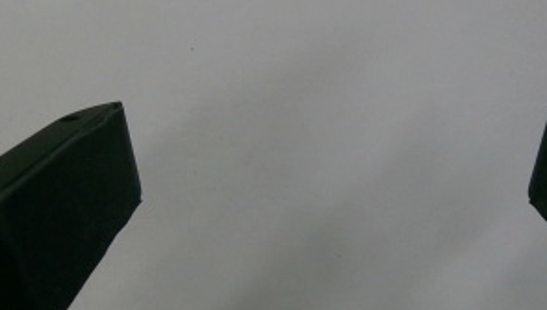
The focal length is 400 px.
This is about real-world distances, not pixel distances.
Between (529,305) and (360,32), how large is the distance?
136 mm

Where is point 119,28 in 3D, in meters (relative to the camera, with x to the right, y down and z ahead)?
(-0.080, -0.066, 0.220)

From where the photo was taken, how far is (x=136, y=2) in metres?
0.23

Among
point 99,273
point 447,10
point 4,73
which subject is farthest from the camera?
point 4,73

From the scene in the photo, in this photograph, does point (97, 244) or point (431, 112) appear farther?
point (431, 112)

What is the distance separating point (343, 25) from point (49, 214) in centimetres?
16.5

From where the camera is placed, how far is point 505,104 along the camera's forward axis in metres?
0.17

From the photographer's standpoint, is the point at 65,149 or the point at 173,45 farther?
the point at 173,45

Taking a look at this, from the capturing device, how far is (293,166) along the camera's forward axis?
170 millimetres

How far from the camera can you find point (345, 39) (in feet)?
0.63

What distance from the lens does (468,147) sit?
16.0 centimetres

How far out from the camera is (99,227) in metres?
0.08

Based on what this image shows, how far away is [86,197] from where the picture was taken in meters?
0.08

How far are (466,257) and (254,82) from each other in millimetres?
118

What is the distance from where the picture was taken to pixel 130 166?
90 millimetres

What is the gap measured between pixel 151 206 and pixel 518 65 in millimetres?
172

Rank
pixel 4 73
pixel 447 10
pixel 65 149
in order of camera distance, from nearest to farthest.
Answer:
pixel 65 149
pixel 447 10
pixel 4 73

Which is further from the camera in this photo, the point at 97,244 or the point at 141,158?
the point at 141,158

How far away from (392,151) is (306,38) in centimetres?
7.2

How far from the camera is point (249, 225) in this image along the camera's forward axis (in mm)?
163

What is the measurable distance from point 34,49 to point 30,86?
0.079 feet

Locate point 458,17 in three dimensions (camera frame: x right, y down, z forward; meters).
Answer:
(0.090, -0.067, 0.187)

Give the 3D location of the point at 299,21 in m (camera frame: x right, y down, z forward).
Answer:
(0.013, -0.067, 0.202)
